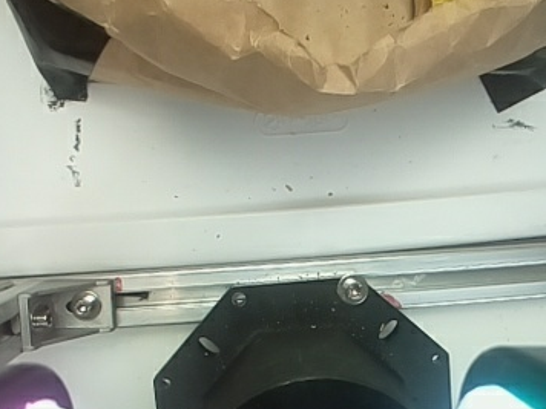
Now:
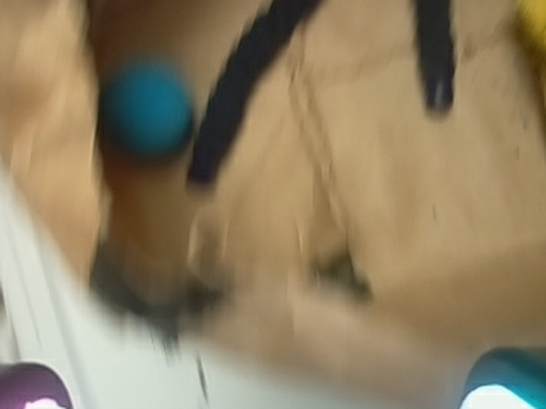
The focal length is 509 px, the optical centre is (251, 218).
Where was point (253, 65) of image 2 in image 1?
out of view
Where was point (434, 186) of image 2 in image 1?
[311, 11]
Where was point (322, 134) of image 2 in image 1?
out of view
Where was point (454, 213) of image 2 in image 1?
[322, 37]
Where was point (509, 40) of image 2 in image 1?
out of view
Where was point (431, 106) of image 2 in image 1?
out of view
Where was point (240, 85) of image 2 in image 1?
out of view
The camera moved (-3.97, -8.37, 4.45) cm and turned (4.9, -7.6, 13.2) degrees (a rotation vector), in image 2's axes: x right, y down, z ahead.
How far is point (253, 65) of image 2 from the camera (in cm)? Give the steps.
In image 1: out of view, so can't triangulate
Depth: about 24.8 cm
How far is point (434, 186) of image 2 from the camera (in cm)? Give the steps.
In image 1: (311, 11)
Lens distortion: small
Without the rotation = (311, 11) rotated by (-4.9, 7.6, -13.2) degrees = (333, 41)
Disparity in y = 41 - 186 = -145 px
Pixels from centre = 41 - 218 = -177 px
Depth = (focal length * move down - pixels from centre * move ahead) / disparity = (509 * (-8.37) - (-177) * 4.45) / (-145) = (-4260.33 - (-787.65)) / (-145) = -3472.68 / (-145) = 23.9 cm
